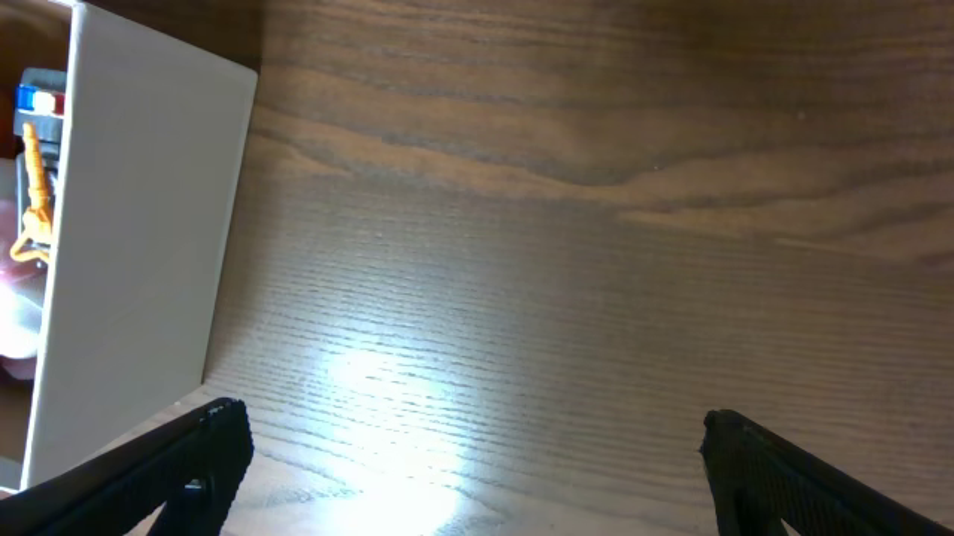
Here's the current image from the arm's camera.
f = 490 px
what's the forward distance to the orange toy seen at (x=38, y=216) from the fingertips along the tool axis approximately 11.7 centimeters
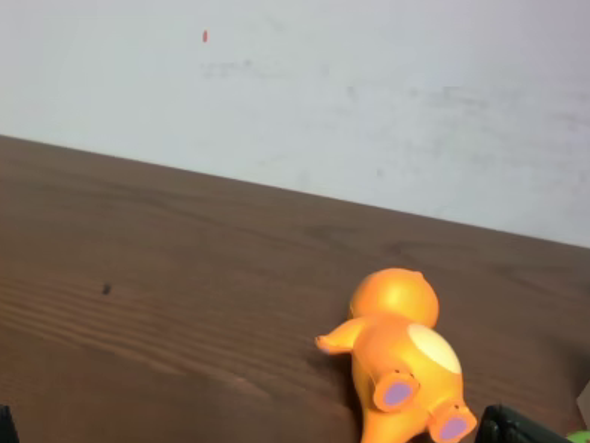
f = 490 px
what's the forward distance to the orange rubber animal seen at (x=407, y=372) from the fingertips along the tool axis approximately 14.3 centimeters
